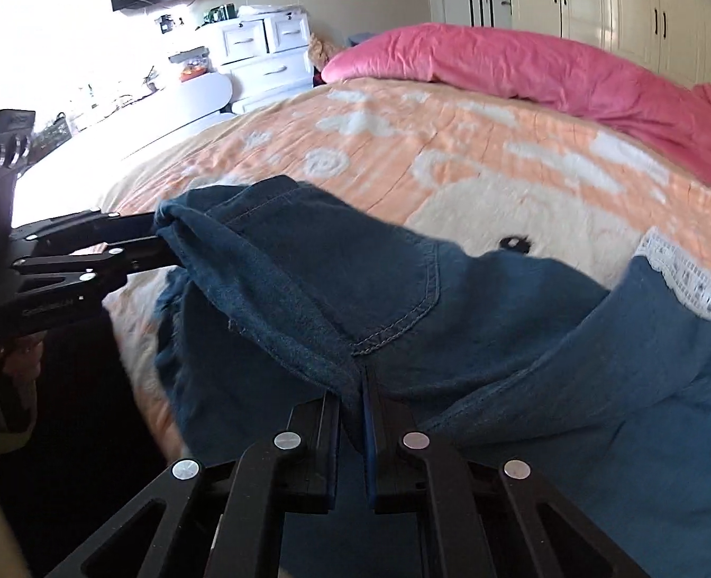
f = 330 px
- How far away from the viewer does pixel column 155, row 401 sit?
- It's roughly 18.7 cm from the lens.
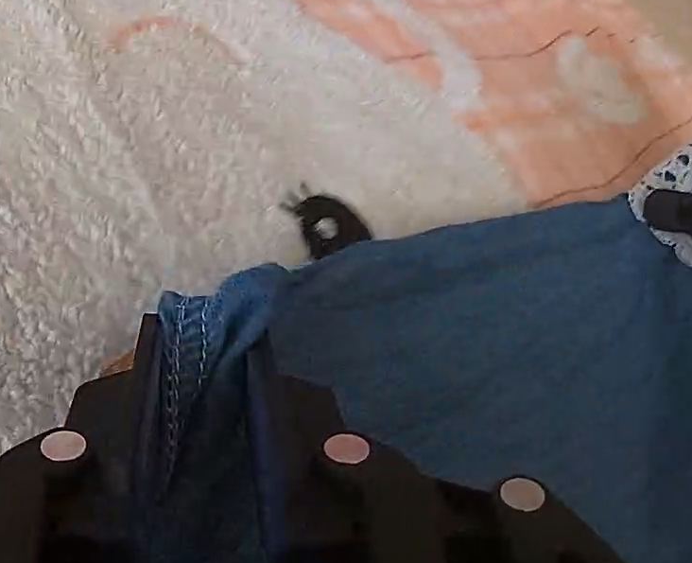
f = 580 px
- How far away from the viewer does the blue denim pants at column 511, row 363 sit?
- It's roughly 16.3 cm from the lens.
